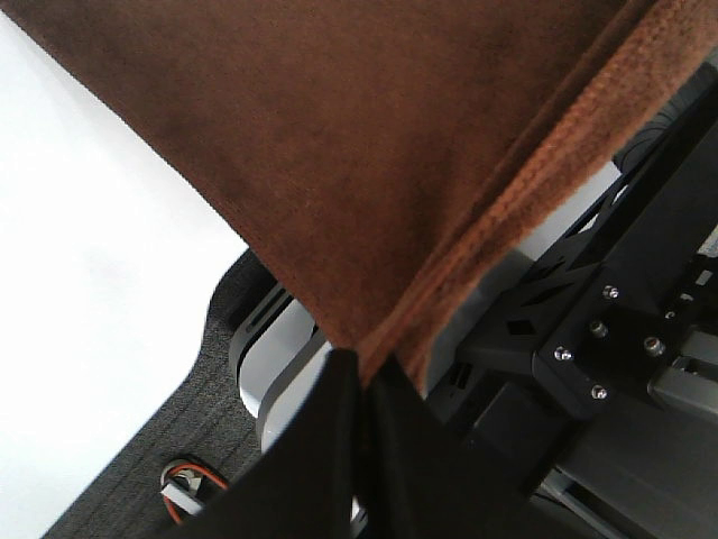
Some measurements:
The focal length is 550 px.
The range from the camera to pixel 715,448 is 35.2cm.
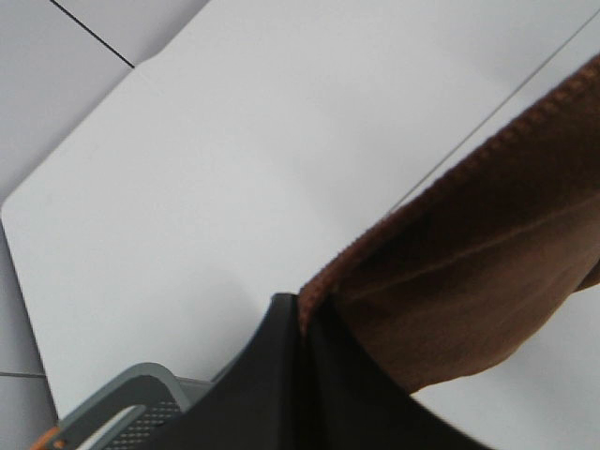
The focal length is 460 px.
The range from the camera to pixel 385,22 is 63.6cm.
